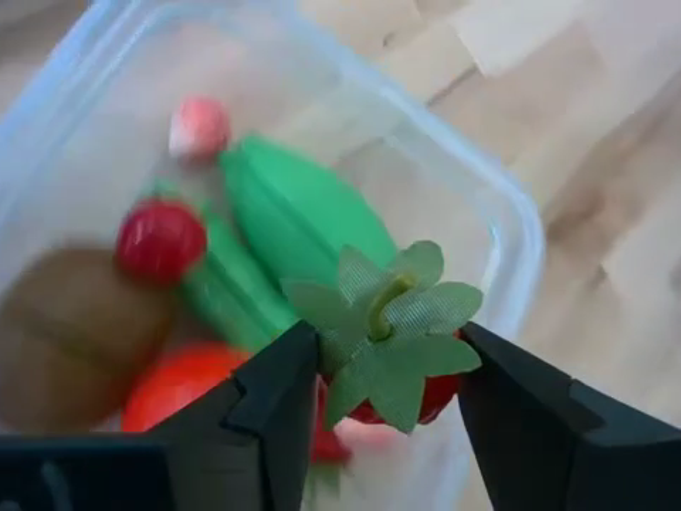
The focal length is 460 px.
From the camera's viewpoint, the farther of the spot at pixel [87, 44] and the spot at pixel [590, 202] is the spot at pixel [590, 202].
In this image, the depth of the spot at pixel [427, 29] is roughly 27.8 centimetres.
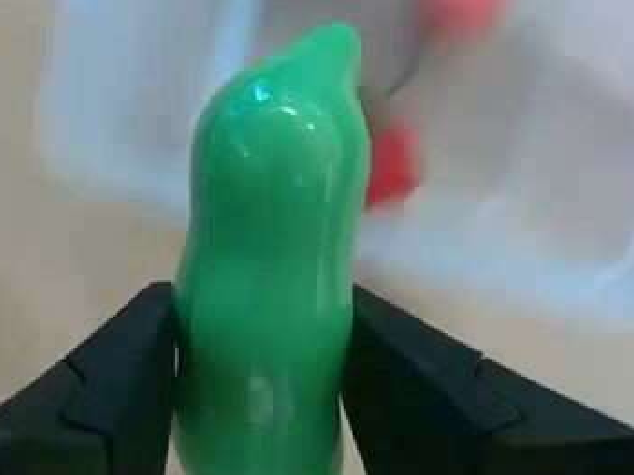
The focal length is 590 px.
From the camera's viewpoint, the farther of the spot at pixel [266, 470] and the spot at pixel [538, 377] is the spot at pixel [538, 377].
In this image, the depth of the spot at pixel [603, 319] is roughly 22.9 centimetres.
